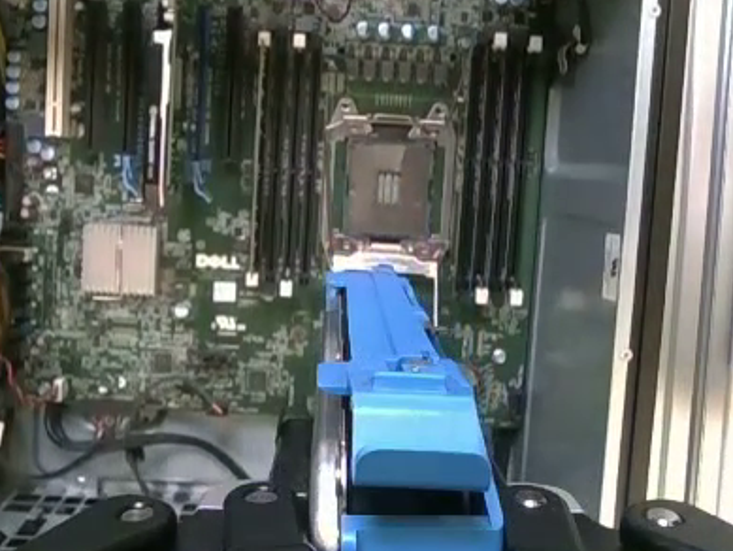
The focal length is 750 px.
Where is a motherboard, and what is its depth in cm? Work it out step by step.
Location: (249, 117)
Edges: (9, 154), (538, 172)
Size in the image = sqrt((538 - 9)^2 + (172 - 154)^2) = 529 px
Real size ≈ 31.8 cm
Depth = focal length * real size / size in the image = 750 * 31.8 / 529 = 45.1 cm
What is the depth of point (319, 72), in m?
0.443
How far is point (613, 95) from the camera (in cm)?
34.4
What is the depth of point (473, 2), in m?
0.444
